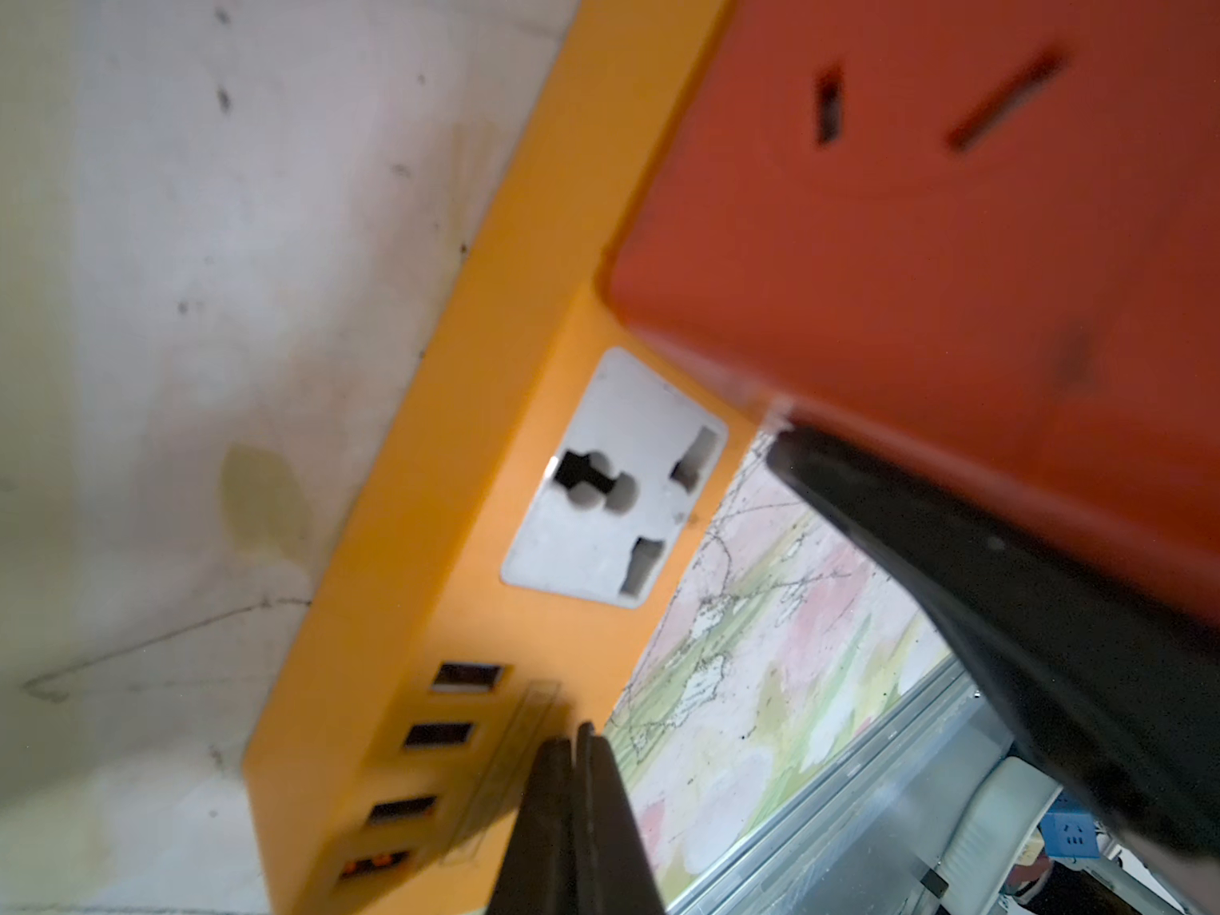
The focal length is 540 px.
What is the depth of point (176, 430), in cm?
7.2
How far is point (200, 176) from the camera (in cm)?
6.5
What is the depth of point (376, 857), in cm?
8.0
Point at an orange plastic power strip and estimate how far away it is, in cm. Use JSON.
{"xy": [440, 667], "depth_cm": 7.4}
